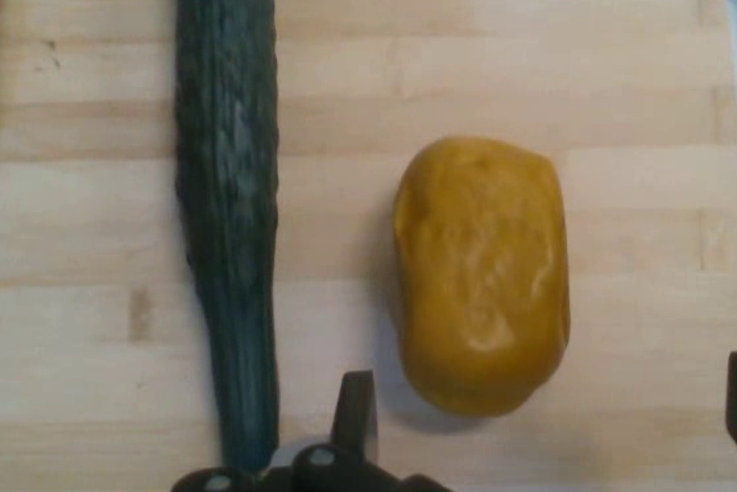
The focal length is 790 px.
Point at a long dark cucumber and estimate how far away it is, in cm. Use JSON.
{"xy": [226, 66], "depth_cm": 26.9}
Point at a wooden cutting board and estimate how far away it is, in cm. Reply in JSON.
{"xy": [578, 49], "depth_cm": 30.6}
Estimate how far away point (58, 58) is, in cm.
30.6
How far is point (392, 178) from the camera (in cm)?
29.6
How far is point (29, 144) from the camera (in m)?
0.299
